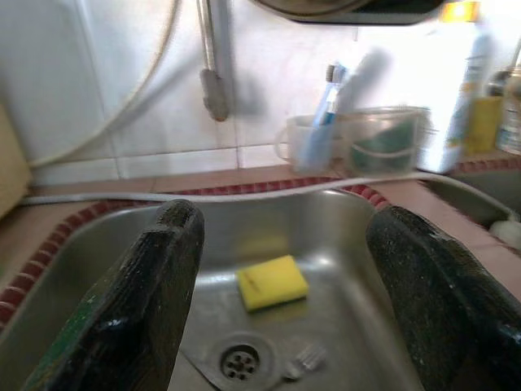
### Not the length, the width: how wide is the yellow sponge at pixel 270,283?
About 9.4cm

